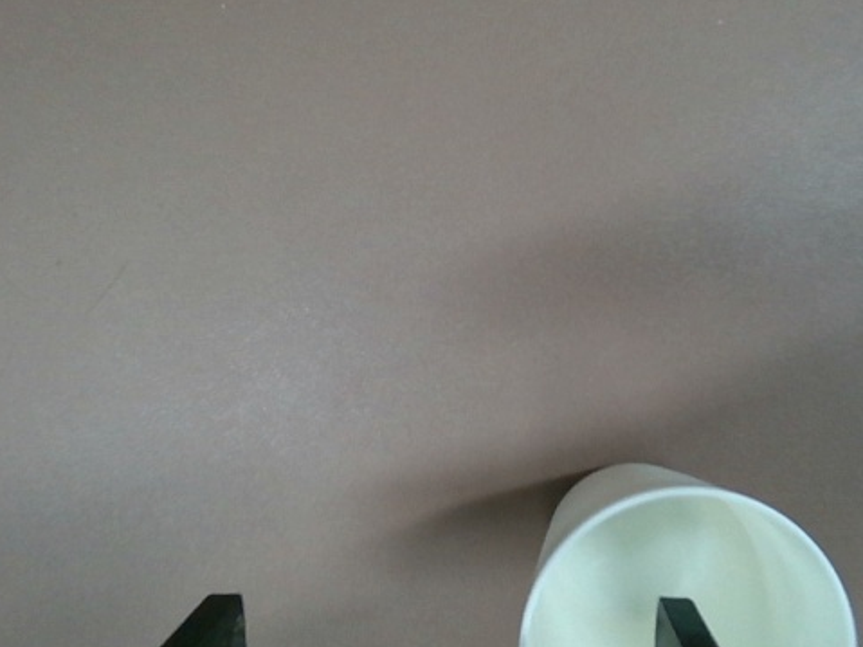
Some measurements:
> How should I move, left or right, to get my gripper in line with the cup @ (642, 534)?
right
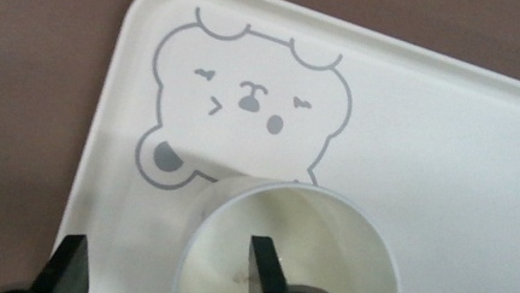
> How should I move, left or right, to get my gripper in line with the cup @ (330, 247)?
right
